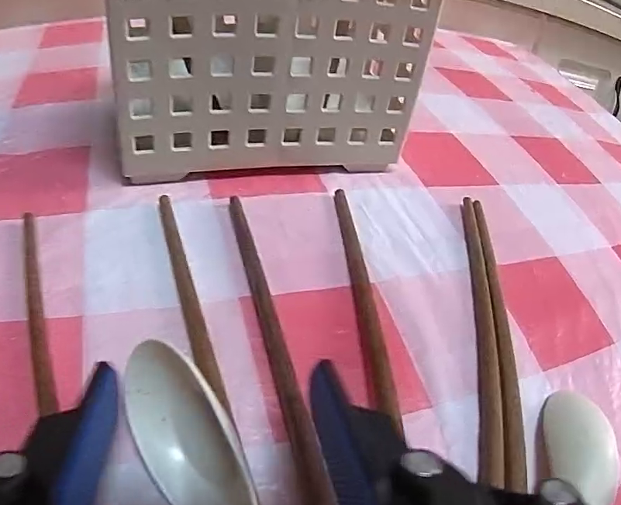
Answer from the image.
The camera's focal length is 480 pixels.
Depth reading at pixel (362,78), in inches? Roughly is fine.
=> 8 in.
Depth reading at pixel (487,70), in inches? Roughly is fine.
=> 17 in.
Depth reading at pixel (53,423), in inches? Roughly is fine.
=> 3 in.
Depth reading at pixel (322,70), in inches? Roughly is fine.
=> 8 in.
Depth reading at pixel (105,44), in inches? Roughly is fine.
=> 13 in.
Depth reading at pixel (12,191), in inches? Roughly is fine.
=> 8 in.
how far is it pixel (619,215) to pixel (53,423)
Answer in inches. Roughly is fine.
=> 13 in.
